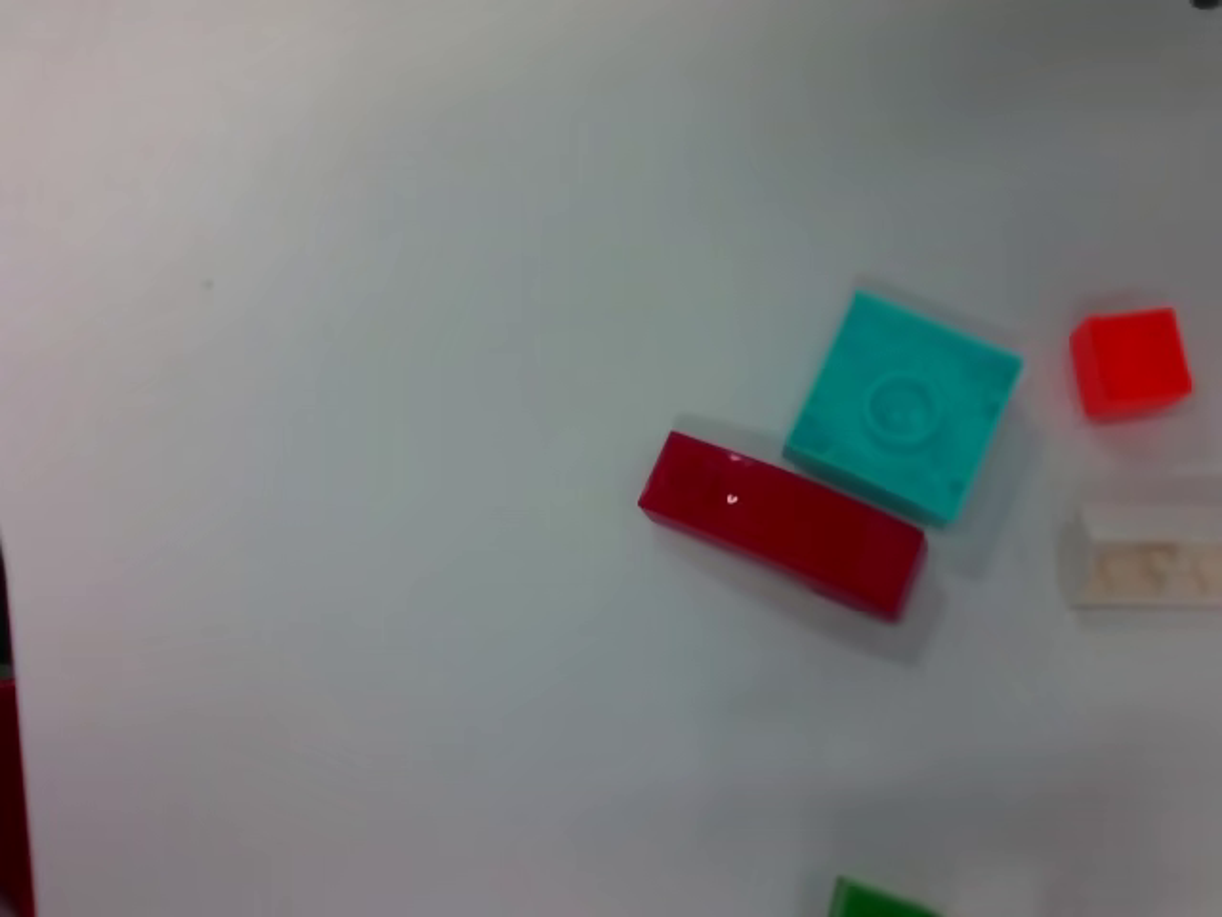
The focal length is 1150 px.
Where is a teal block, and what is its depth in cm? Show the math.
Pixel: (898, 425)
Edge pixels: (865, 497), (940, 324)
Size in the image = sqrt((940 - 865)**2 + (497 - 324)**2) = 189 px
True size ~ 3.4 cm
Distance = focal length * true size / size in the image = 1150 * 3.4 / 189 = 20.7 cm
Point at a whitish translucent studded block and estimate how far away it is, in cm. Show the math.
Pixel: (1152, 554)
Edge pixels: (1139, 505), (1139, 604)
Size in the image = 604 - 505 = 99 px
True size ~ 1.7 cm
Distance = focal length * true size / size in the image = 1150 * 1.7 / 99 = 19.7 cm
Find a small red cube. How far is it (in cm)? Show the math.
Pixel: (1131, 363)
Edge pixels: (1118, 313), (1142, 412)
Size in the image = sqrt((1142 - 1118)**2 + (412 - 313)**2) = 102 px
True size ~ 1.8 cm
Distance = focal length * true size / size in the image = 1150 * 1.8 / 102 = 20.3 cm
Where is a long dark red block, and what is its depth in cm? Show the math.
Pixel: (854, 553)
Edge pixels: (656, 466), (913, 579)
Size in the image = sqrt((913 - 656)**2 + (579 - 466)**2) = 281 px
True size ~ 4.8 cm
Distance = focal length * true size / size in the image = 1150 * 4.8 / 281 = 19.6 cm
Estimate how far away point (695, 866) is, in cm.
19.6
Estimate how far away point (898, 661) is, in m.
0.203
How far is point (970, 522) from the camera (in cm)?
20.8
